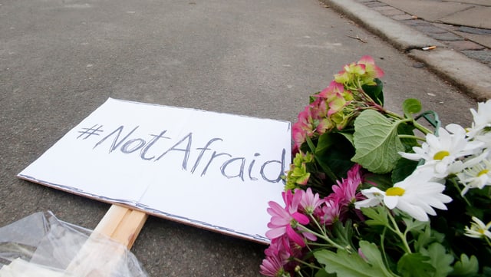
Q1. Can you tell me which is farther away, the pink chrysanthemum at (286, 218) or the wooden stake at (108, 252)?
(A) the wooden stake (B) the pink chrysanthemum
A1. A

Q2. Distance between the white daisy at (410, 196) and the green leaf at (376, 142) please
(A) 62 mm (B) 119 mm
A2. B

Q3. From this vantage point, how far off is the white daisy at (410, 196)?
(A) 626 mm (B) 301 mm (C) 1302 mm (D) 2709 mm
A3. B

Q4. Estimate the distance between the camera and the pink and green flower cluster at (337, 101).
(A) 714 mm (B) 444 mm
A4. B

